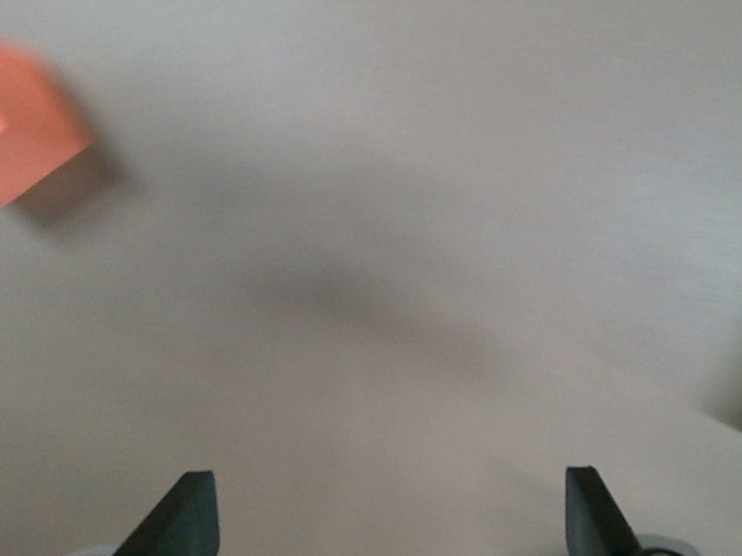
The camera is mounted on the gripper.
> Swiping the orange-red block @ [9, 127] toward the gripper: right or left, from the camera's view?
Right
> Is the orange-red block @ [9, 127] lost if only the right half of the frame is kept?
Yes
